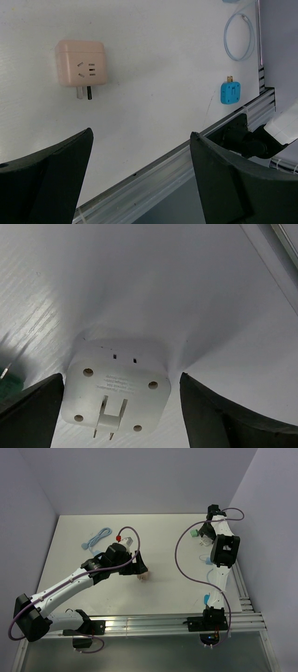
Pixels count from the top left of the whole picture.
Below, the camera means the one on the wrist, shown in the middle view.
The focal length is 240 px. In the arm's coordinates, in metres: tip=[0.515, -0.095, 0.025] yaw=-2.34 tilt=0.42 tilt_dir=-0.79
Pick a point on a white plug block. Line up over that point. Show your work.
White plug block: at (112, 366)
Going straight down, the gripper lands at: (120, 379)
Offset right in the image ≈ -0.004 m
Offset up in the image ≈ 0.016 m
Image right, in the arm's axes = (cos(yaw), sin(yaw)) = (cos(-2.34), sin(-2.34)) = (-0.696, -0.718)
Image up, in the arm's axes = (-sin(yaw), cos(yaw)) = (0.718, -0.696)
Move = offset right · image right + offset up · image up = -0.004 · (-0.696, -0.718) + 0.016 · (0.718, -0.696) = (0.014, -0.008) m
Goal = tip + move = (0.515, -0.095) + (0.014, -0.008) = (0.529, -0.103) m
Distance to move = √(0.014² + (-0.008)²) = 0.016 m
Lined up already (within 0.02 m)? 0.016 < 0.02, so yes
